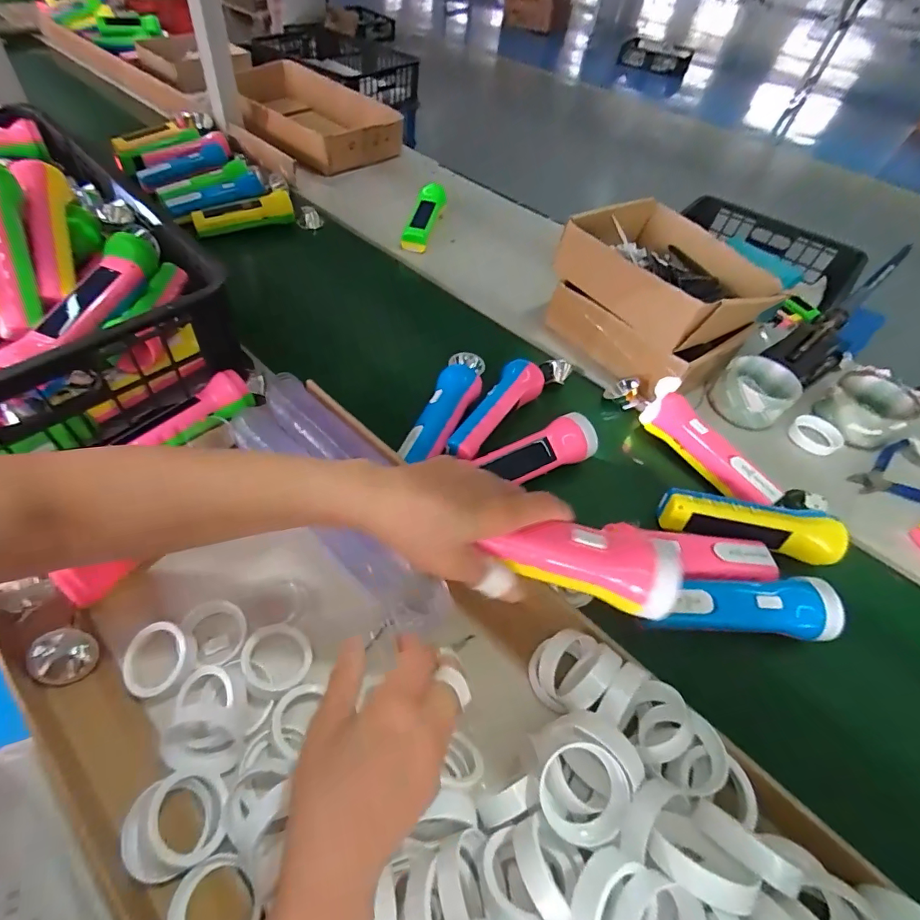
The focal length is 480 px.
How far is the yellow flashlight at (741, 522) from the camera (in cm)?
47.7
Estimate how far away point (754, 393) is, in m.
0.575
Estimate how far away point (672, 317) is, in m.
0.572
